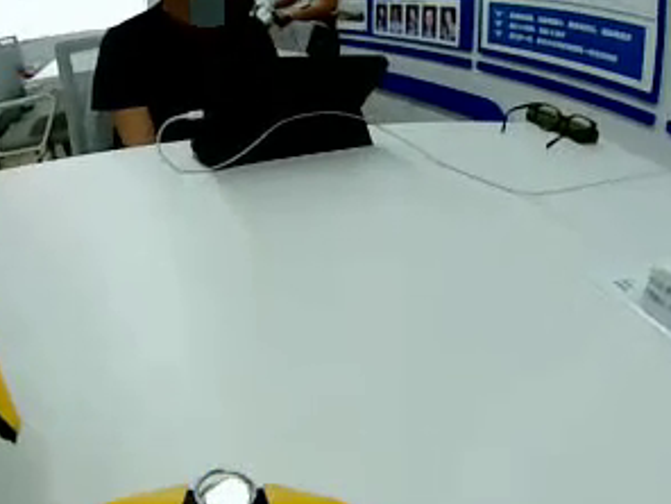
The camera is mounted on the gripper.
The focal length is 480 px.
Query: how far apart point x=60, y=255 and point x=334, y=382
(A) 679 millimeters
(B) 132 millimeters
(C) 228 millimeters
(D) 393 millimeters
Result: C
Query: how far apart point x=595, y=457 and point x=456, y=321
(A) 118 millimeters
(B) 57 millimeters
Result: A
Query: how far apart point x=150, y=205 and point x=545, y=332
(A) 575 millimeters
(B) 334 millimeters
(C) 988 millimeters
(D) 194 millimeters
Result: B
